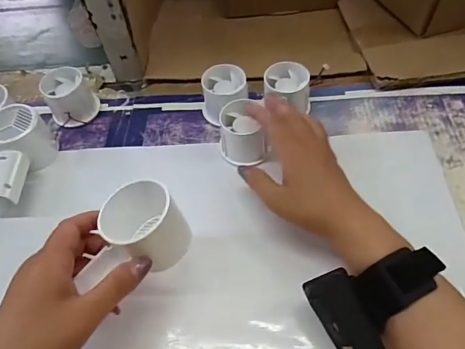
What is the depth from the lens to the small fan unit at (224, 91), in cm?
45.1
